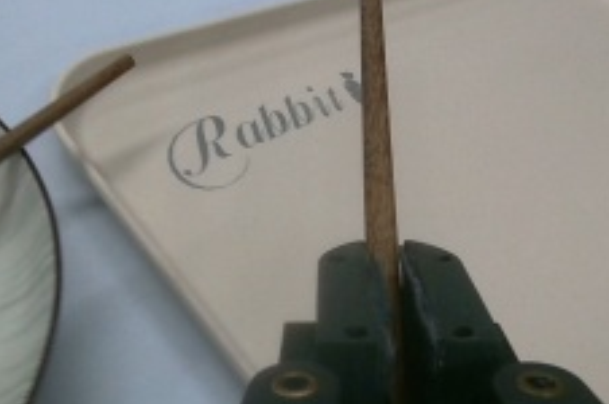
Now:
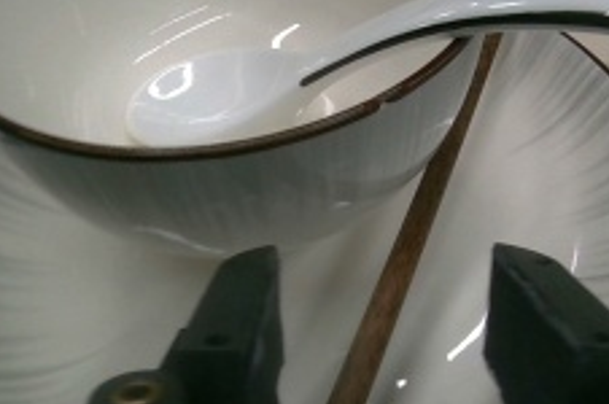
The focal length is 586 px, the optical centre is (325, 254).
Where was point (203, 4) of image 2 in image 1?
out of view
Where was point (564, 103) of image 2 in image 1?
[25, 280]
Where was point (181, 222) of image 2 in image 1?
out of view
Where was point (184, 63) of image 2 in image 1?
out of view
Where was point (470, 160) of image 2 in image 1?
out of view
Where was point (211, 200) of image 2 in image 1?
out of view
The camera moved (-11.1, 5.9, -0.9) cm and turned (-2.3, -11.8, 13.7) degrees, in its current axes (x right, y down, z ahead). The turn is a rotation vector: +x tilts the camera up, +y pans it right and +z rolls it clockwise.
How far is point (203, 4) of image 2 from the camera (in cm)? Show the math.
Same point in image 1: out of view, so can't triangulate
Depth by eye ≈ 16.5 cm
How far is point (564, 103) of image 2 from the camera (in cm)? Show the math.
Same point in image 1: (25, 280)
Lens distortion: small
With the camera's turn undone = (25, 280) rotated by (2.3, 11.8, -13.7) degrees = (175, 307)
Disparity in x = 175 − 564 = -389 px
Pixels from centre = 175 − 325 = -150 px
Depth = (focal length × move right − pixels from centre × move ahead) / disparity = (586 × (-11.1) − (-150) × (-0.9)) / (-389) = (-6504.6 − 135) / (-389) = -6639.6 / (-389) = 17.1 cm
